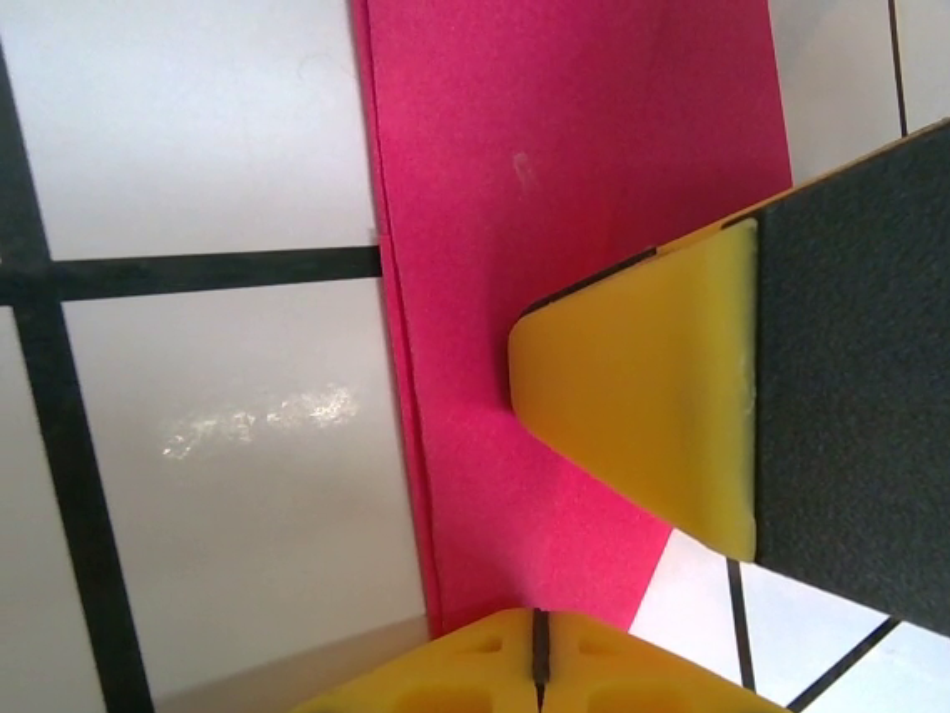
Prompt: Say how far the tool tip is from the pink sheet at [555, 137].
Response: About 7.6cm from the pink sheet at [555, 137].

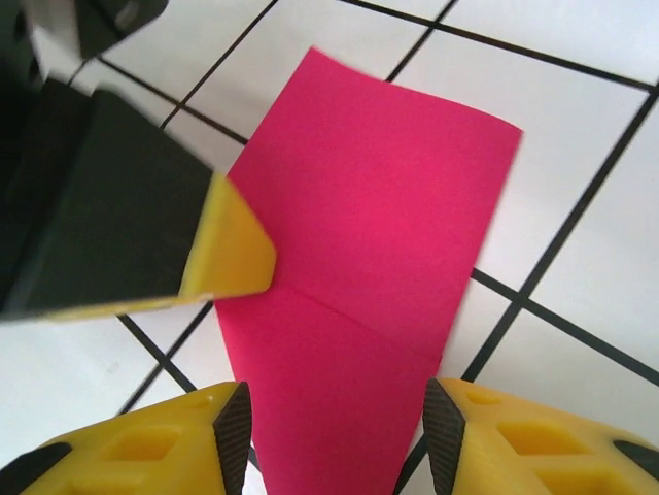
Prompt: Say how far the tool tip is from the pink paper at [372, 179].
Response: About 10.4cm from the pink paper at [372, 179].

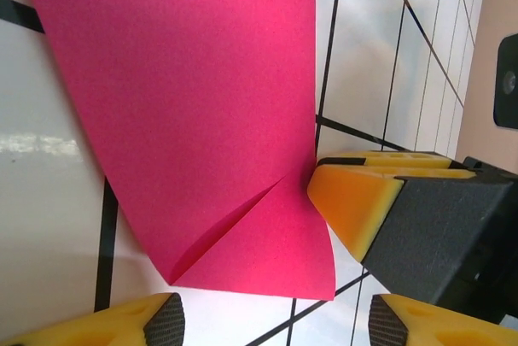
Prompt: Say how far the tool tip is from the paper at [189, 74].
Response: About 6.9cm from the paper at [189, 74].

